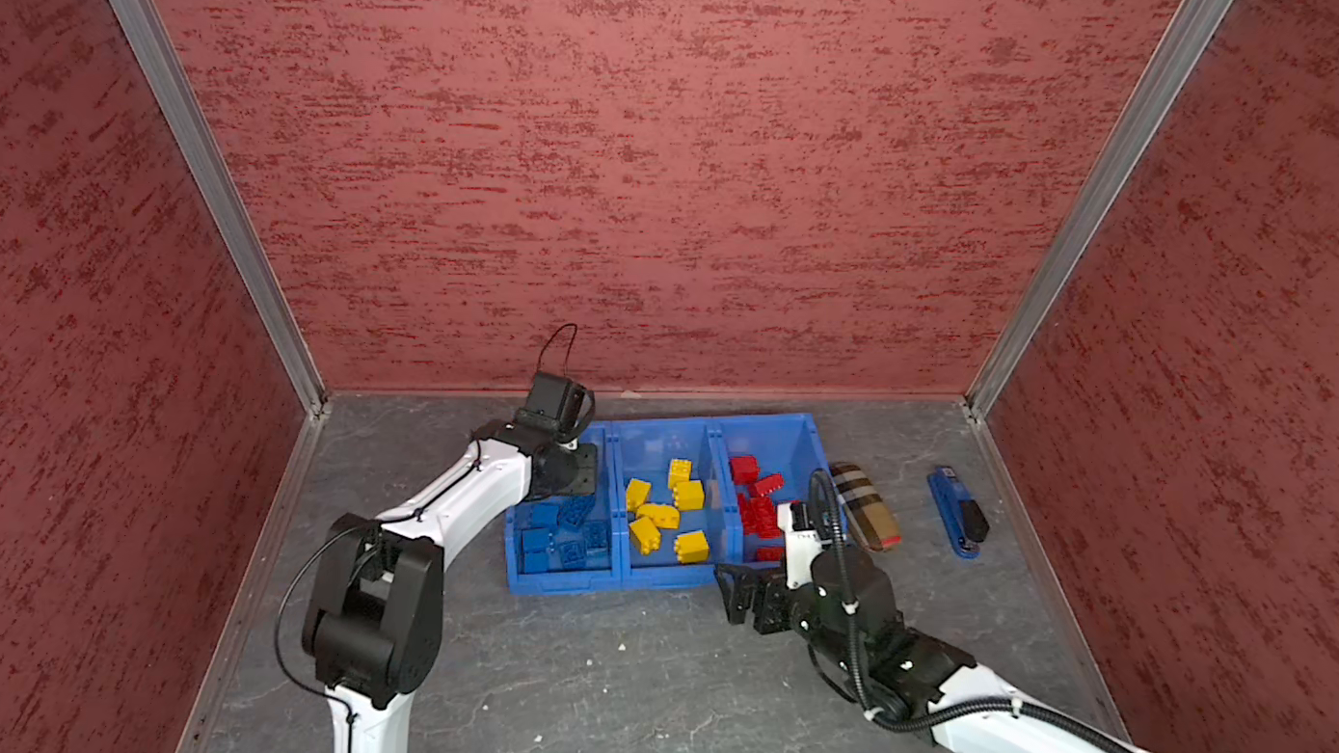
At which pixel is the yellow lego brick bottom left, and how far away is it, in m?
(693, 547), 1.008 m
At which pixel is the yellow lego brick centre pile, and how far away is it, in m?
(687, 495), 1.065 m
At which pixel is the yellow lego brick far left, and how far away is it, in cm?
(662, 516), 105.2 cm
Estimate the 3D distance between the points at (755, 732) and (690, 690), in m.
0.094
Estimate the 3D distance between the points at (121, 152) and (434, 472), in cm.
57.1
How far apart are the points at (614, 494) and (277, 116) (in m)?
0.657
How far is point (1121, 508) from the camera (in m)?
0.933
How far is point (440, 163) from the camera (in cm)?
93.4
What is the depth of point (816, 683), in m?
0.916
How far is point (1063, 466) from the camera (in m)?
1.052
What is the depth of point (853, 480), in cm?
108.2
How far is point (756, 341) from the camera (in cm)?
116.4
